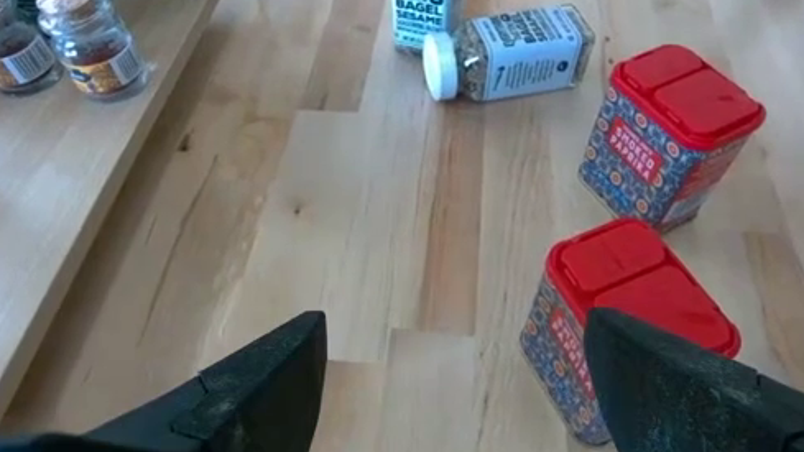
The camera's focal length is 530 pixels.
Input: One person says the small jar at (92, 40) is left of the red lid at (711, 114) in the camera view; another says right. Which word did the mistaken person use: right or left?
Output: right
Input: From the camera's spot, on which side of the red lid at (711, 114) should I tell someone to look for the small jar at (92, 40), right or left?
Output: left
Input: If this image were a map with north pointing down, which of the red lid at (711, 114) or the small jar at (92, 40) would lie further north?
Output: the red lid
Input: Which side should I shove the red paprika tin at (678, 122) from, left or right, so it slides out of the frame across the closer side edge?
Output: left
